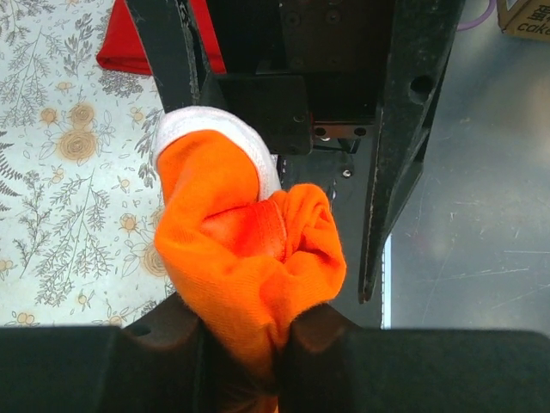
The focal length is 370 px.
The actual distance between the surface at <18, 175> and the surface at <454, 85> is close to 55.9 cm.
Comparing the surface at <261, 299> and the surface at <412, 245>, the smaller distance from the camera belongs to the surface at <261, 299>.
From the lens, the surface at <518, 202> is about 46.0 cm away.
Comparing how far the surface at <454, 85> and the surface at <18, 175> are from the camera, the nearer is the surface at <18, 175>.
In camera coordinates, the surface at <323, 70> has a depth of 15.7 cm.
